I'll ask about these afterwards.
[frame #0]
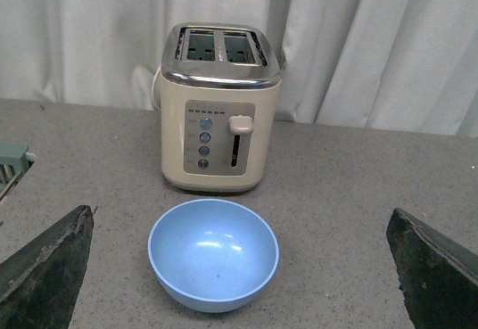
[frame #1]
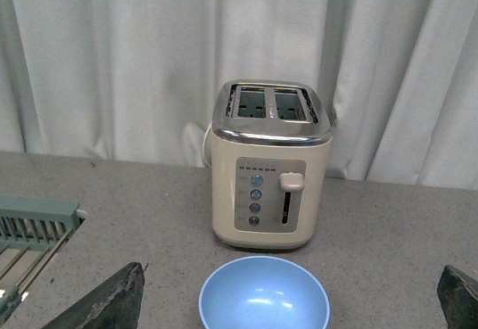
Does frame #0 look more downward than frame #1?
yes
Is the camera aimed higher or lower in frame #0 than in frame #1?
lower
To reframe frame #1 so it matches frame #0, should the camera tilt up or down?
down
